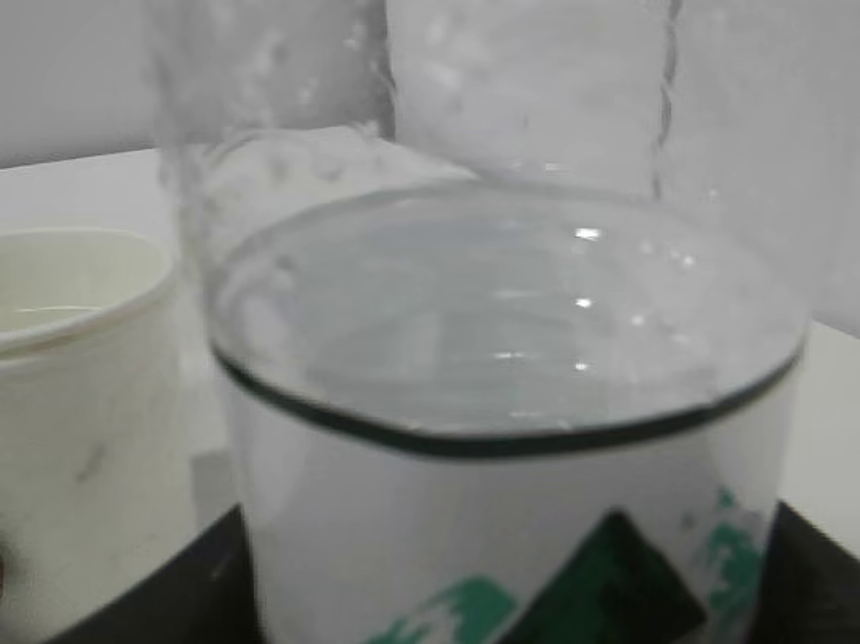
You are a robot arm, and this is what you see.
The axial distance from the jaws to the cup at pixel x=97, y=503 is 75 mm.
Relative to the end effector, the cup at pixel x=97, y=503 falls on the left.
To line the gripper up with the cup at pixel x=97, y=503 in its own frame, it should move 106 mm to the left and 49 mm down.
